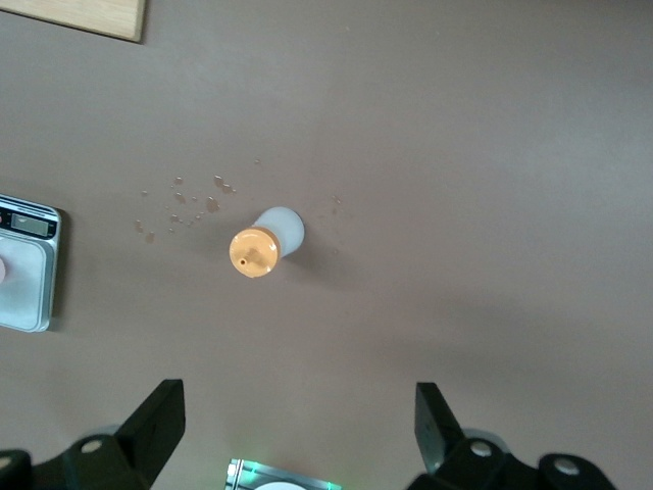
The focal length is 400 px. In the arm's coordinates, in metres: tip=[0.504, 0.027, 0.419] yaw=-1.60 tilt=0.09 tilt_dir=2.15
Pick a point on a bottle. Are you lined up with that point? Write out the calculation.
Bottle: pixel (275, 235)
Where the gripper would land: (341, 238)
Gap right in the picture ≈ -0.070 m
Gap up in the picture ≈ 0.023 m
Picture right, in the arm's axes = (cos(yaw), sin(yaw)) = (cos(-1.60), sin(-1.60)) = (-0.029, -1.000)
Picture up, in the arm's axes = (-sin(yaw), cos(yaw)) = (1.000, -0.029)
Move = gap right × picture right + gap up × picture up = -0.070 × (-0.029, -1.000) + 0.023 × (1.000, -0.029) = (0.025, 0.069) m
New position = tip + move = (0.504, 0.027) + (0.025, 0.069) = (0.529, 0.096) m
Length of the move = √(0.025² + 0.069²) = 0.073 m
Lined up (within 0.02 m)? 0.073 ≥ 0.02, so no
